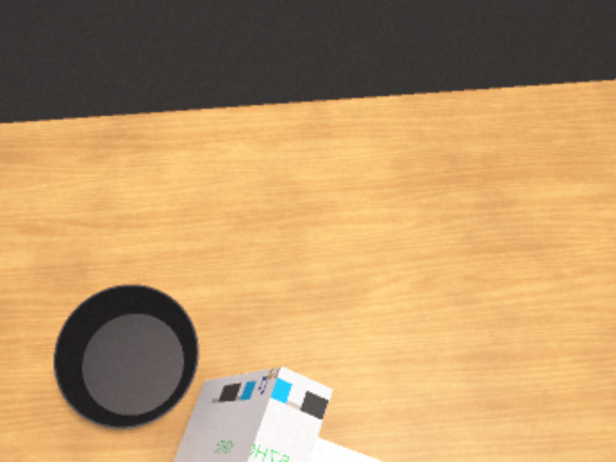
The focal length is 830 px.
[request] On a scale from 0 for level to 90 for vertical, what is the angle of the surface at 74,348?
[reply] 65 degrees
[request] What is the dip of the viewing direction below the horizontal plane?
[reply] 69 degrees
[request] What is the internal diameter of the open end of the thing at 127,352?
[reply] 9.7 cm
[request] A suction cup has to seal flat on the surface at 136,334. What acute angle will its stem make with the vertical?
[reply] 0 degrees
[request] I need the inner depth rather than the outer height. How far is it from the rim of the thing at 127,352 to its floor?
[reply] 2.9 cm
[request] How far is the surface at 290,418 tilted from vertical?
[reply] 68 degrees
